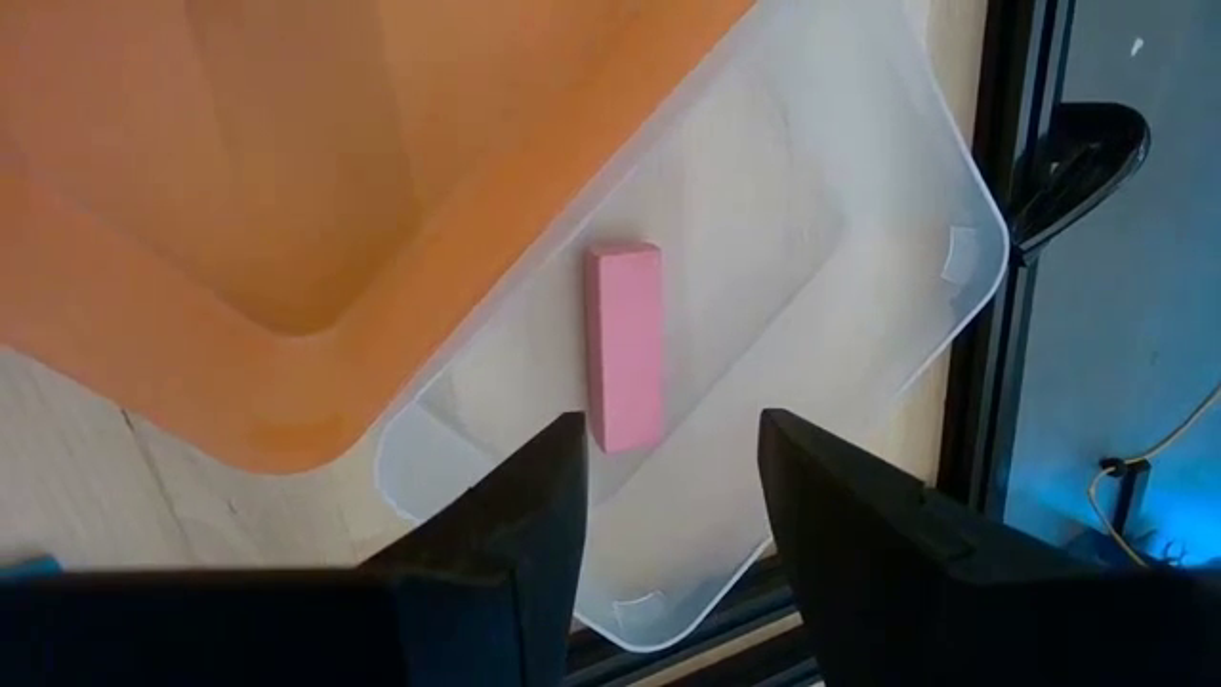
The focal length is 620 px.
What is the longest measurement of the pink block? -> 78mm
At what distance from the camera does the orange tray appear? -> 180mm
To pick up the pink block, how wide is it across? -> 27mm
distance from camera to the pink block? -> 223mm
